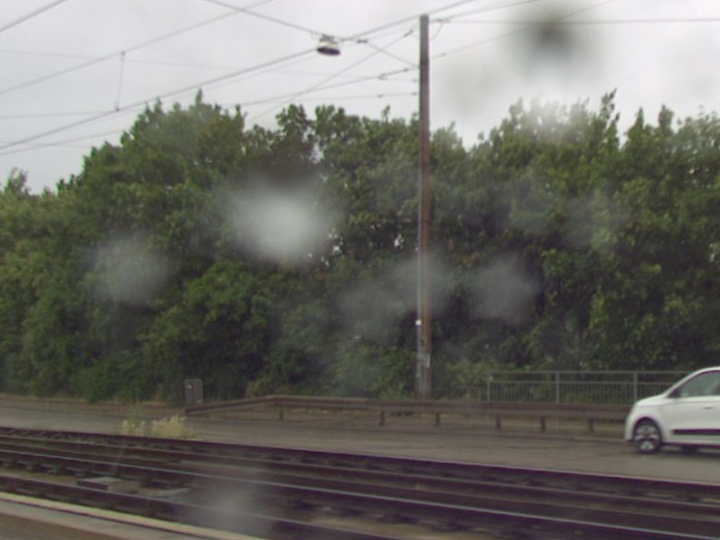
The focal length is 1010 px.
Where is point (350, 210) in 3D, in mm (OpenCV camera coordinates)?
(-276, -2005, 36211)

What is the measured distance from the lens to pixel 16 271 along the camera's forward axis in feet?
179

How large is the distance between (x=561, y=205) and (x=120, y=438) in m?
15.1

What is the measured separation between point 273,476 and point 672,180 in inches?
770

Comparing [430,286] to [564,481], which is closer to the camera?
[564,481]

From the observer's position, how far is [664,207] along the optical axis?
88.9ft

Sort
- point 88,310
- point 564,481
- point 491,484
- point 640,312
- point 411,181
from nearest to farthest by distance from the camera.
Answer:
point 491,484 → point 564,481 → point 640,312 → point 411,181 → point 88,310

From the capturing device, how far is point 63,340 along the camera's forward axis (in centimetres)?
4769

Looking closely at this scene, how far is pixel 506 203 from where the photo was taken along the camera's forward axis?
1218 inches

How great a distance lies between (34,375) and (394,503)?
2712 cm

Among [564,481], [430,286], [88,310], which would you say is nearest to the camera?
[564,481]

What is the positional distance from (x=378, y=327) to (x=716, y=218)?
11.8m

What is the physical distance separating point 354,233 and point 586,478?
2416 centimetres

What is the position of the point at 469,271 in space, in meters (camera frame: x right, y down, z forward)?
(3.38, 0.04, 30.84)

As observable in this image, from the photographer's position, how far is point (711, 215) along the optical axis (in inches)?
1070

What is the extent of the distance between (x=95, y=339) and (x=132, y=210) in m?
5.65

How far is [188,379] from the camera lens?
1534 inches

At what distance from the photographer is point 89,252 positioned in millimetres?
46103

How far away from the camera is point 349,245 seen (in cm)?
3540

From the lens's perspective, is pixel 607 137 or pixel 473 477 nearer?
pixel 473 477

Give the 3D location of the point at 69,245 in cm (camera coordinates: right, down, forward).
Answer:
(-1309, -102, 4775)

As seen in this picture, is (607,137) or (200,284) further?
(200,284)

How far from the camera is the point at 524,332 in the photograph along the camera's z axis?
101ft
